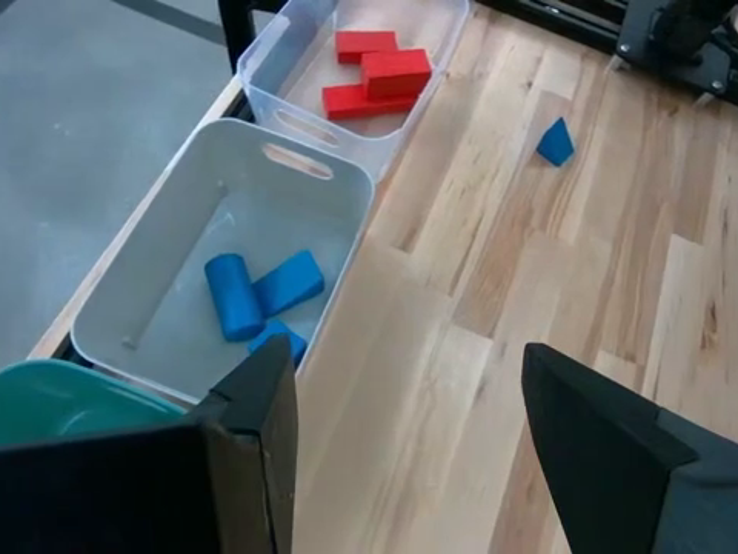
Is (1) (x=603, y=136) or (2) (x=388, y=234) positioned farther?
(1) (x=603, y=136)

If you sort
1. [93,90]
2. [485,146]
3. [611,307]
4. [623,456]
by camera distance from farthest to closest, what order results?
[93,90] → [485,146] → [611,307] → [623,456]

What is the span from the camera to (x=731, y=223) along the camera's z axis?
474mm

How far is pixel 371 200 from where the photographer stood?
1.203 ft

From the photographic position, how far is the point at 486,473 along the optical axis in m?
0.369

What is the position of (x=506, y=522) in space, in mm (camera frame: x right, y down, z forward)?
(101, 180, 356)

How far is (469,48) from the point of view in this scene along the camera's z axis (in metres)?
0.541

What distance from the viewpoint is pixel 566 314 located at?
0.424 meters

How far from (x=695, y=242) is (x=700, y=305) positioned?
6.7 cm

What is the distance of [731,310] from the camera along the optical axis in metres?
0.435

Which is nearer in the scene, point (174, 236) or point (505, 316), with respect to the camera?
point (174, 236)

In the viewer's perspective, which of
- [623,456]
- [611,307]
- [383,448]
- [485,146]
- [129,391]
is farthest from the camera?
[485,146]

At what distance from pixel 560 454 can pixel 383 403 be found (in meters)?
0.310

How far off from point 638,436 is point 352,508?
0.330 metres

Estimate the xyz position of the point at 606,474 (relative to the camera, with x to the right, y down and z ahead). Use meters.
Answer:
(0.034, 0.028, 0.068)

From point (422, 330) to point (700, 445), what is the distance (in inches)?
13.85

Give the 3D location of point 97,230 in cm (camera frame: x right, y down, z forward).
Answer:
(-71.6, -12.4, 136.6)

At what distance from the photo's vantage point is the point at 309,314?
407 mm

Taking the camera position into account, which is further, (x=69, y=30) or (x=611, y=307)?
(x=69, y=30)

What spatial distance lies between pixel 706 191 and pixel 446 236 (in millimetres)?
285

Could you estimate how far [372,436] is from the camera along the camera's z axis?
1.231ft

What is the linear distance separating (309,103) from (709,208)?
0.415 meters

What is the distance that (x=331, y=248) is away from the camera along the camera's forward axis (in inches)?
16.93
